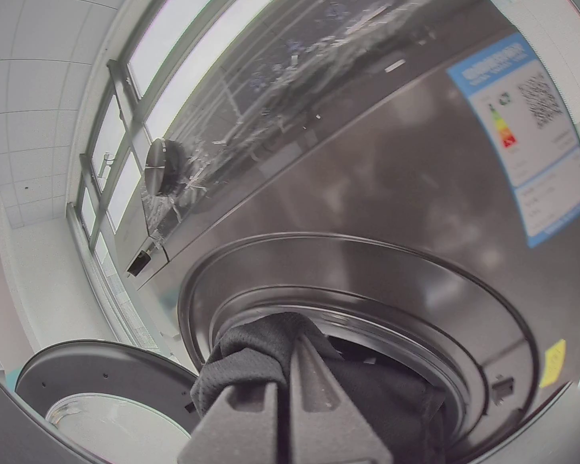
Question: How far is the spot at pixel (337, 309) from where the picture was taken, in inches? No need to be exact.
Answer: Looking through the camera, the spot at pixel (337, 309) is about 6 in away.

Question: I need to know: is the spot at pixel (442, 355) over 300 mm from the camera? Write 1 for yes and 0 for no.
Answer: 0

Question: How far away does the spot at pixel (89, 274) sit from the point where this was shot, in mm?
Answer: The estimated depth of the spot at pixel (89, 274) from the camera is 2256 mm.

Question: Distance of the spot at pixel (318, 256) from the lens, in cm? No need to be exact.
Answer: The range from the camera to the spot at pixel (318, 256) is 15 cm.

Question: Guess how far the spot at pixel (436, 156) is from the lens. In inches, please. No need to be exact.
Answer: The spot at pixel (436, 156) appears at a camera distance of 4 in.

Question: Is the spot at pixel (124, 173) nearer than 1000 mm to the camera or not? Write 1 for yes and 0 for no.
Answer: 0

